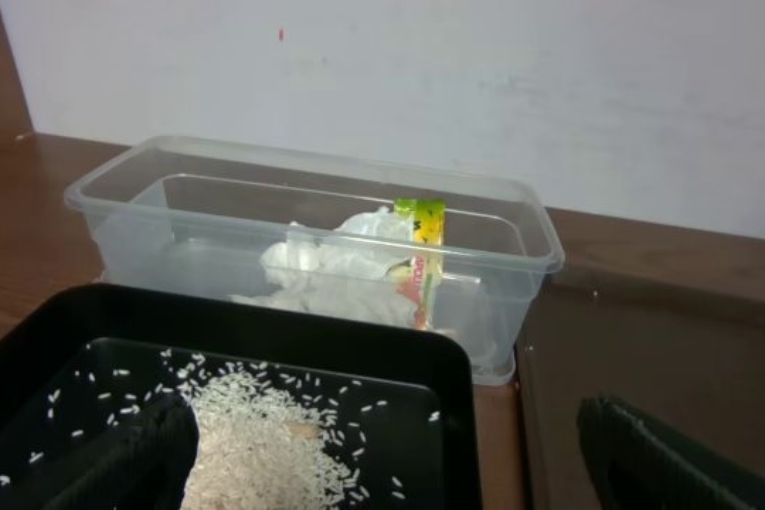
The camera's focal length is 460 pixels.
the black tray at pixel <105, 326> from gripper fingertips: 29.8 centimetres
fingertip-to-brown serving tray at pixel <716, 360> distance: 39.9 centimetres
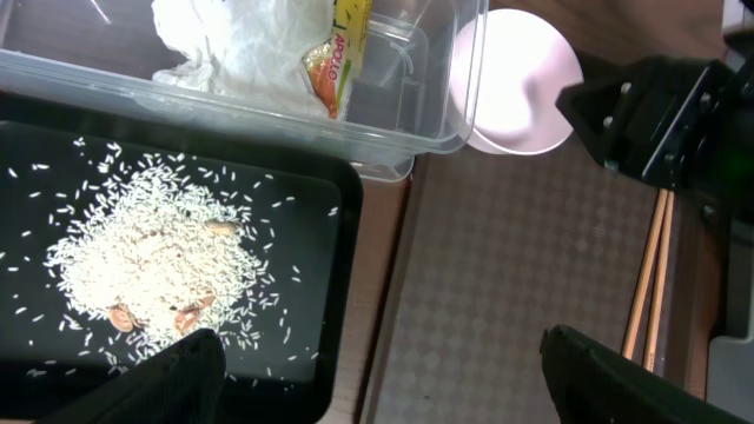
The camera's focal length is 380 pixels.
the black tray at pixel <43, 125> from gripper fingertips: 30.6 centimetres
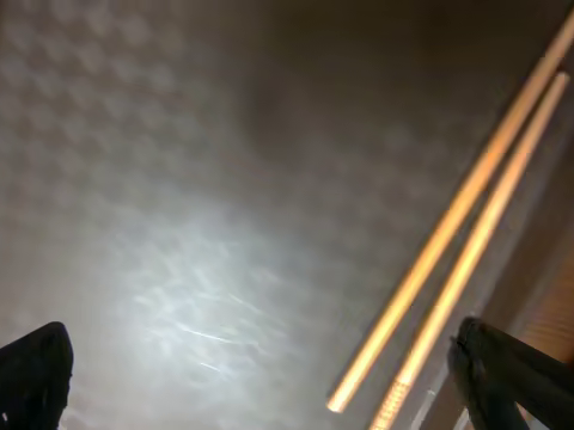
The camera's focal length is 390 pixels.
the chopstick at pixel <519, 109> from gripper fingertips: 17.3 centimetres
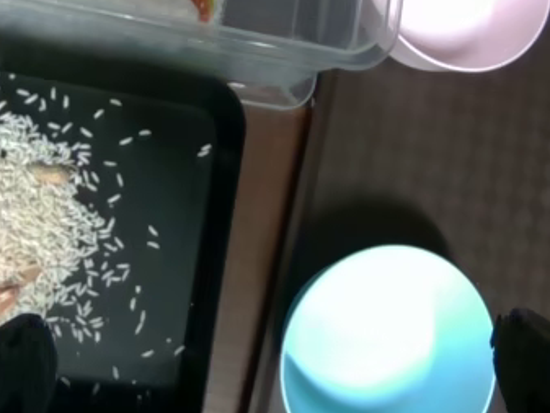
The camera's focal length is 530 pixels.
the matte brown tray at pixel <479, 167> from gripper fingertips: 28.8 centimetres
